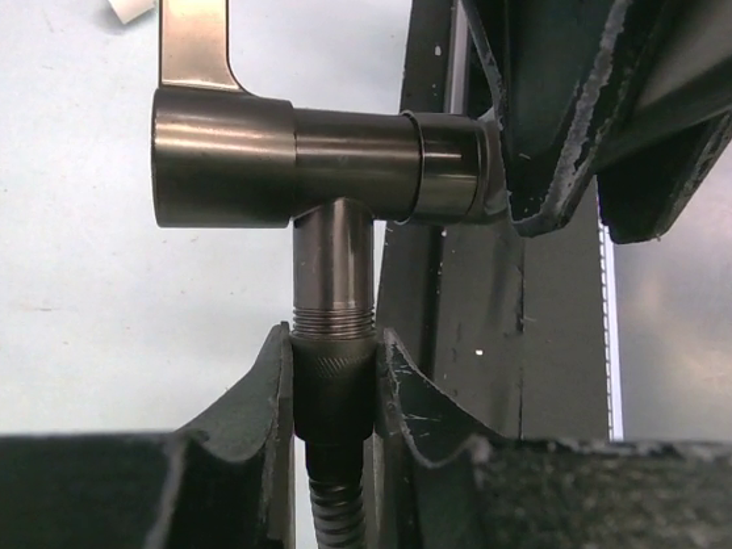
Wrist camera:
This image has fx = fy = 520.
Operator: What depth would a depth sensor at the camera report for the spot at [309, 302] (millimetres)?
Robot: 122mm
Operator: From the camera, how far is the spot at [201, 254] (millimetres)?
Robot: 360mm
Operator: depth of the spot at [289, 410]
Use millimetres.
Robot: 103mm
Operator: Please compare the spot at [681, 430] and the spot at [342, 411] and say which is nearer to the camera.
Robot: the spot at [342, 411]
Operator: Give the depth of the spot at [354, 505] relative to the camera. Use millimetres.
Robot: 125mm
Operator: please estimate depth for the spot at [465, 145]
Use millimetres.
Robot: 123mm
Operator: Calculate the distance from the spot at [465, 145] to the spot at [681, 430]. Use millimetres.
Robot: 315mm
